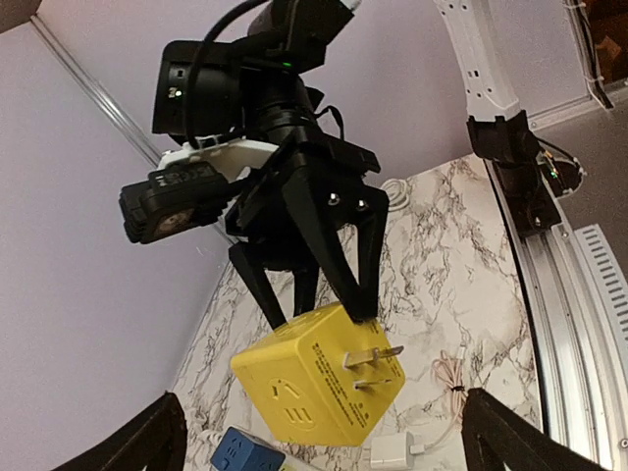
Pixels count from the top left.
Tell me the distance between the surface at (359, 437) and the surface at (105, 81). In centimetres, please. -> 95.5
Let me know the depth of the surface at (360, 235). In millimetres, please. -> 195
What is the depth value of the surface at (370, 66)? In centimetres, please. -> 58.1
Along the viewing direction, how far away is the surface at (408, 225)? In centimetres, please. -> 58.0
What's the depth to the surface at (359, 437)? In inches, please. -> 5.3
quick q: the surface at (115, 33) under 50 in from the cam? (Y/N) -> Y
